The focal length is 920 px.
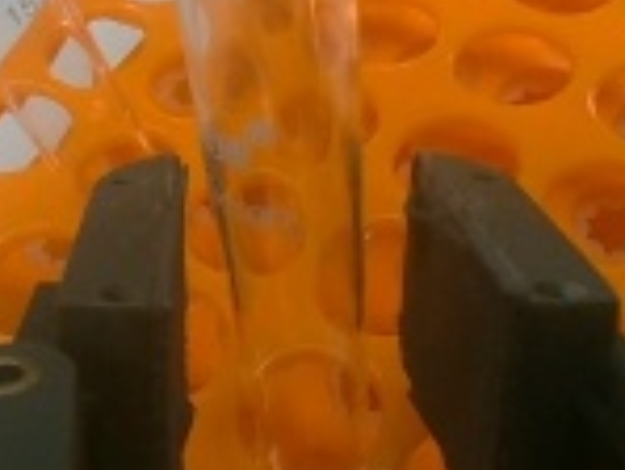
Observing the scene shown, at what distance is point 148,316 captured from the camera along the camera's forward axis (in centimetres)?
7.3

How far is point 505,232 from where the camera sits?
8.7cm

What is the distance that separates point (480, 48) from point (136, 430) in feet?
0.330

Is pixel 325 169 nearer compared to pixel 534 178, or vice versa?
pixel 325 169

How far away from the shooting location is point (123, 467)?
75 mm

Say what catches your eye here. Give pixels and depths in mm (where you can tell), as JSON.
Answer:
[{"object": "rack", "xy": [601, 10], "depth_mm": 154}, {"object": "upright clear test tube", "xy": [266, 56]}]

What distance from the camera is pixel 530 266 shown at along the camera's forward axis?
81 mm

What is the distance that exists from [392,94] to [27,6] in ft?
0.199

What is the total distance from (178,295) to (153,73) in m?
0.083

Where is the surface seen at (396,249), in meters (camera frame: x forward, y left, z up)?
(0.118, -0.010, -0.002)

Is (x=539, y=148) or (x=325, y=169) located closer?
(x=325, y=169)

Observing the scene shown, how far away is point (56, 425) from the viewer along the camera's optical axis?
6.4 centimetres

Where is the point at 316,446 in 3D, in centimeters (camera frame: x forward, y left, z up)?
(10.9, 0.0, -2.5)

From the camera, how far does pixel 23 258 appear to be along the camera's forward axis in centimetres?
13.3

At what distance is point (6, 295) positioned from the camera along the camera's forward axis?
5.10 inches

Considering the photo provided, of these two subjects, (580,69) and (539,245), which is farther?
(580,69)

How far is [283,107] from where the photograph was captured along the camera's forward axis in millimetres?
73

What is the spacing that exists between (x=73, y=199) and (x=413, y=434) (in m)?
0.062
